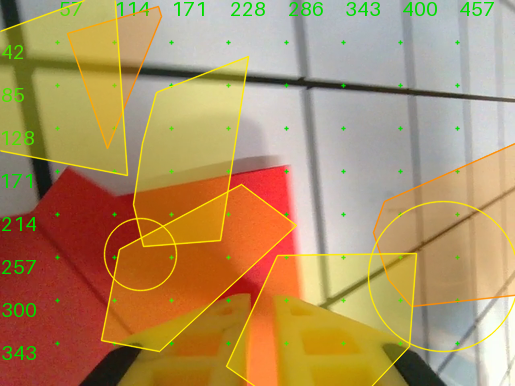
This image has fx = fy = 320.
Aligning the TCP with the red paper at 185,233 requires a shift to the left.
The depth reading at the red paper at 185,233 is 9.7 centimetres.
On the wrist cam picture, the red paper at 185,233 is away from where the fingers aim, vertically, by 1.8 centimetres up.
